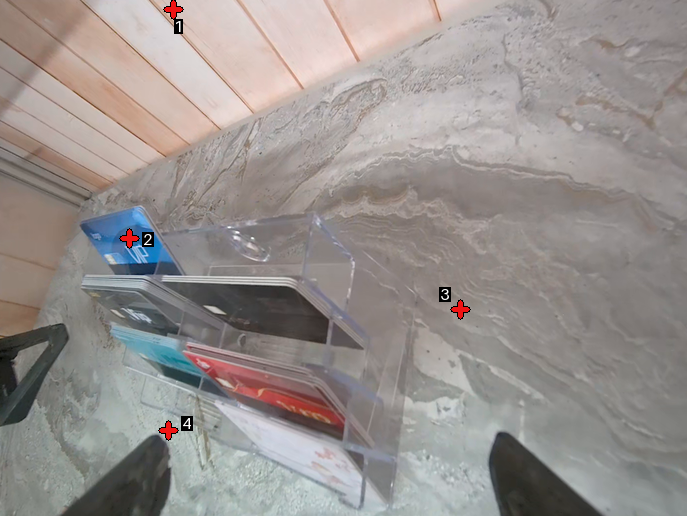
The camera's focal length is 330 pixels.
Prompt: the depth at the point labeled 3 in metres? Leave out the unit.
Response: 0.174

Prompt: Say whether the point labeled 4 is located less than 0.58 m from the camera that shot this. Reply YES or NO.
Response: YES

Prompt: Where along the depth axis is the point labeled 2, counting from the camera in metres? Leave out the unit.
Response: 0.182

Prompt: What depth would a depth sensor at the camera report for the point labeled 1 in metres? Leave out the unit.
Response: 0.305

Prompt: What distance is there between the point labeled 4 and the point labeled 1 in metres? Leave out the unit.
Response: 0.353

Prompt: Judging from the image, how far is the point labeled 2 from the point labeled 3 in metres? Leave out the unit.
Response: 0.185

